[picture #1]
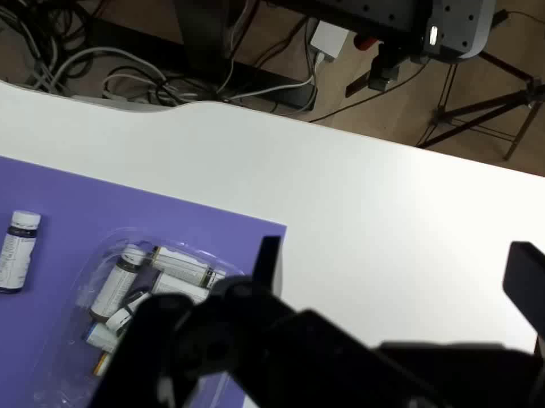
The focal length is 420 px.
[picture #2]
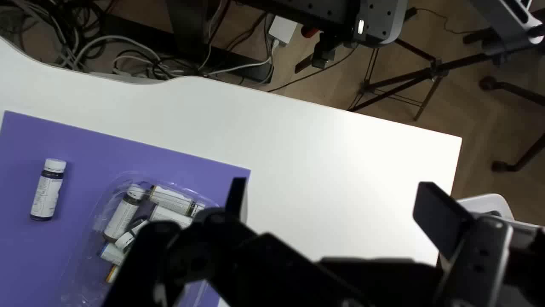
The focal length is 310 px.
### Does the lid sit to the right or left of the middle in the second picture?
Left.

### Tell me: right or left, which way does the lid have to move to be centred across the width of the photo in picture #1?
Right.

